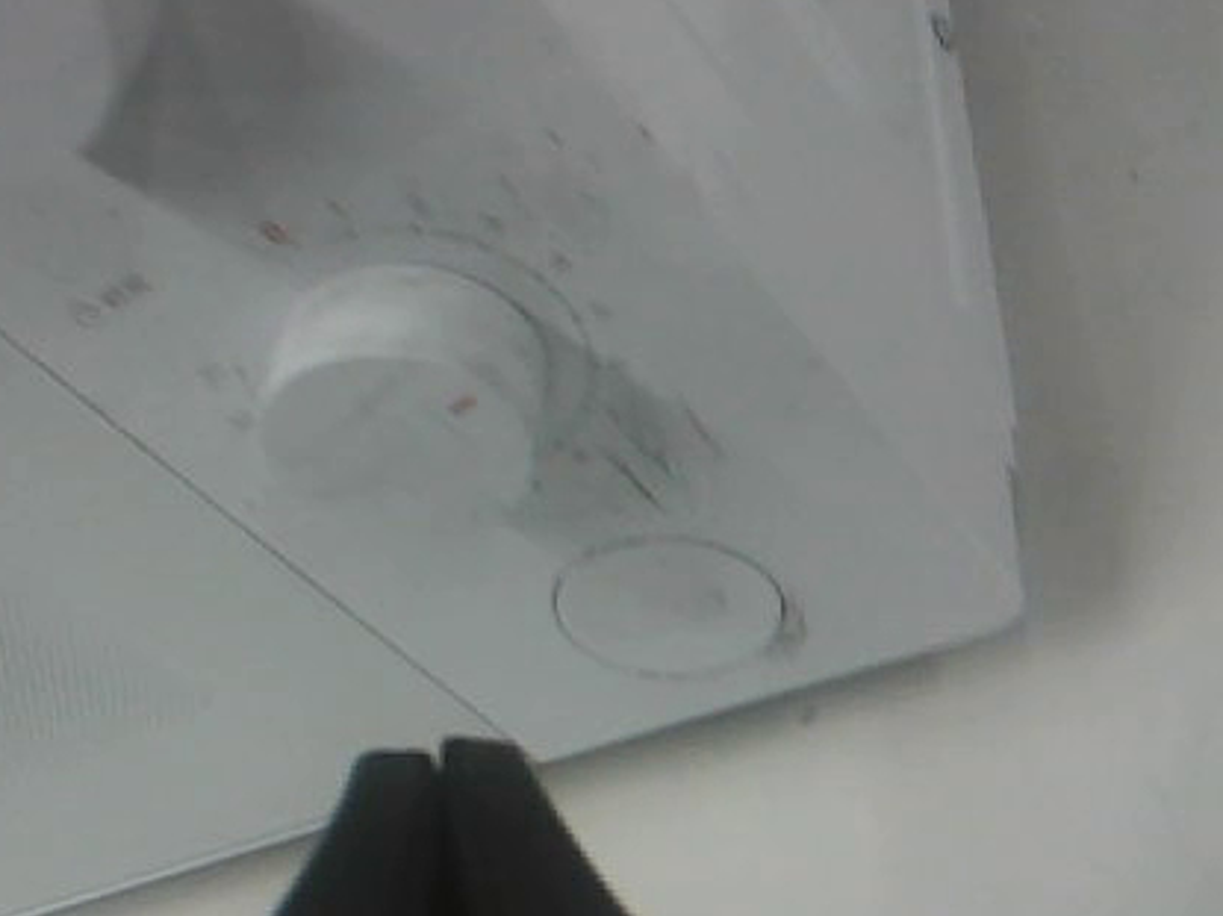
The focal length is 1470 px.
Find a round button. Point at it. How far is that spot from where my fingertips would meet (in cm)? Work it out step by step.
Where the fingertips would meet: pixel (433, 855), depth ~ 12.0 cm
Round button: pixel (667, 605), depth ~ 23.5 cm
Forward = object depth - fingertip depth = 23.5 - 12.0 = 11.5 cm
Right of the fingertips ~ 3.7 cm
Down from the fingertips ~ -1.0 cm
Total distance = sqrt(forward**2 + right**2 + down**2) = sqrt(11.5**2 + 3.7**2 + (-1.0)**2) = 12.1 cm
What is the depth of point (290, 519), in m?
0.231
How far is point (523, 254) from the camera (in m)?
0.186
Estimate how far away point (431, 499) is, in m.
0.196
